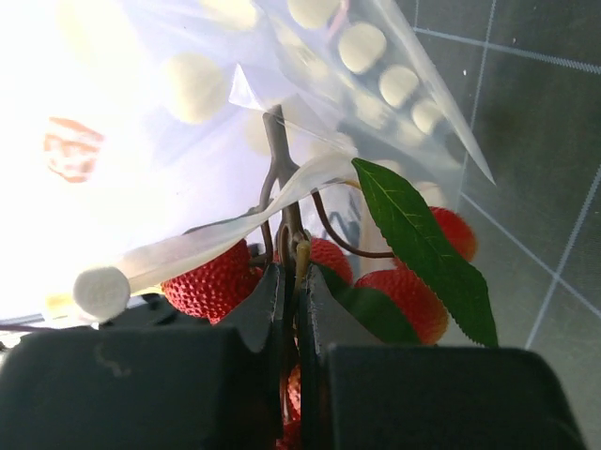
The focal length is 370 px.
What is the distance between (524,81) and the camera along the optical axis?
0.680 ft

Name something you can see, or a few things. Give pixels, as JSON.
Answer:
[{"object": "zipper", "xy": [217, 234]}, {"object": "green leaf", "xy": [423, 245]}]

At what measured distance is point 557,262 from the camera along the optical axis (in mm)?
205

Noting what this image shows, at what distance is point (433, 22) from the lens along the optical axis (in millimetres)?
291

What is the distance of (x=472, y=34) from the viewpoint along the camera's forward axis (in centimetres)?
24.5

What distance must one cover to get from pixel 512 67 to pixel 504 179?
0.068 m

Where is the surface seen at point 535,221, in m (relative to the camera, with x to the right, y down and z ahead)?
(0.139, -0.002, 0.217)

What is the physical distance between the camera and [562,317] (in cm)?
20.8

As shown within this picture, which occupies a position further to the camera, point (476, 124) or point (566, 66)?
point (476, 124)

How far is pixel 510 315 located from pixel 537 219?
7.8cm

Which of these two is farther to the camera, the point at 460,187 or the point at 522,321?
the point at 460,187

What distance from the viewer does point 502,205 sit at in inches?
9.64

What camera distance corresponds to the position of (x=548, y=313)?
0.716ft

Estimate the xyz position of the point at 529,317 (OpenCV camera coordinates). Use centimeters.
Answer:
(14.8, 6.0, 23.7)

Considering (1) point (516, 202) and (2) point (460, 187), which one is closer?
(1) point (516, 202)

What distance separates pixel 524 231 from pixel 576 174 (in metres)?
0.053

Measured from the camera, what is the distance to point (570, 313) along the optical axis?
0.202 metres

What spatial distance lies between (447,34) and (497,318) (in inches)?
8.51
